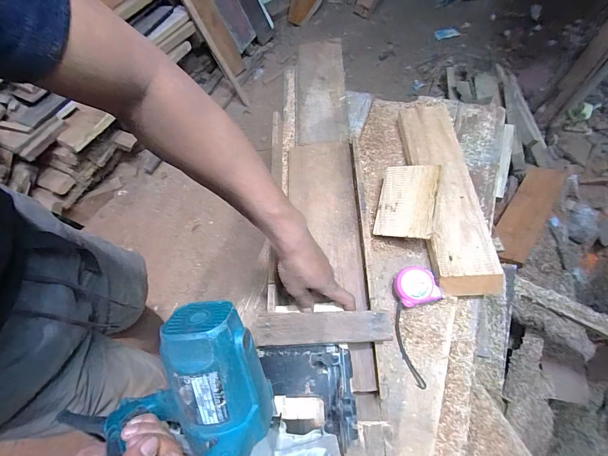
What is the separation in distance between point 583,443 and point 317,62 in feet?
4.962

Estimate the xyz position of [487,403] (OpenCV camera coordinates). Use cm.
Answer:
(34.2, 32.7, 59.7)

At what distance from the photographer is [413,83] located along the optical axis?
1.628 m

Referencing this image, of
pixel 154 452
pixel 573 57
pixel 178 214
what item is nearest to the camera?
pixel 154 452

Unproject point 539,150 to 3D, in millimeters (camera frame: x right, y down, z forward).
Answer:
(912, -303, 1241)

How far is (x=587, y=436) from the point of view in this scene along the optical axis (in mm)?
1111

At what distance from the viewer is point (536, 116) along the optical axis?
1276 mm

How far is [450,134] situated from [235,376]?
63.5cm

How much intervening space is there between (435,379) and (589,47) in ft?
3.746

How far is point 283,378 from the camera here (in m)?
0.445

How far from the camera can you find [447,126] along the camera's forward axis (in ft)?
2.264

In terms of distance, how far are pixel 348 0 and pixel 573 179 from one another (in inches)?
64.03

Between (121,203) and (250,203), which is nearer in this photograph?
(250,203)

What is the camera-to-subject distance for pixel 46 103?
1193 millimetres

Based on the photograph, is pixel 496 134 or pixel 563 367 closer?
pixel 496 134

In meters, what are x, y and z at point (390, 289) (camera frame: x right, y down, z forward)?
(0.156, 0.112, 0.578)

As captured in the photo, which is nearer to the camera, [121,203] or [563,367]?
[563,367]

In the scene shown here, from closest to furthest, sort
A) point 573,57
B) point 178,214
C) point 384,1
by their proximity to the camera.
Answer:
point 573,57 → point 178,214 → point 384,1

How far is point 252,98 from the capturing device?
172.5cm

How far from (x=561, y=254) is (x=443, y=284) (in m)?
0.632

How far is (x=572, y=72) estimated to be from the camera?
1061 millimetres

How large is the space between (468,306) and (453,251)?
0.101 meters

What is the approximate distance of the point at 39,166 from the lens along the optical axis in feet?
3.987
